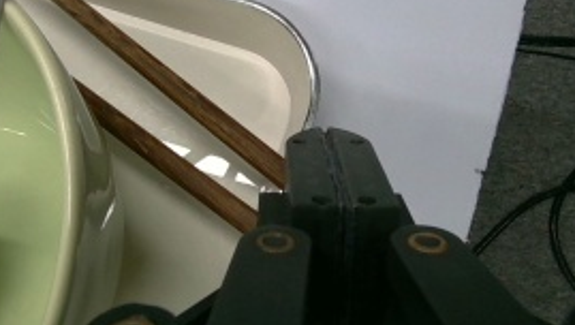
[request] What's the range from the camera to the chopsticks at <154, 69>?
a: 97 mm
b: 42 mm
c: 147 mm
d: 64 mm
[reply] c
[request] Judge whether the point at <184, 240> lies more than 300 mm away from the camera.
a: No
b: Yes
[reply] a
[request] I want to know how far the point at <522, 54> is from the camera.
a: 3012 mm
b: 5855 mm
c: 797 mm
d: 1549 mm
[reply] c
[request] How much distance separates the camera from the point at <266, 39>?
a: 14 mm
b: 65 mm
c: 30 mm
d: 141 mm
[reply] d
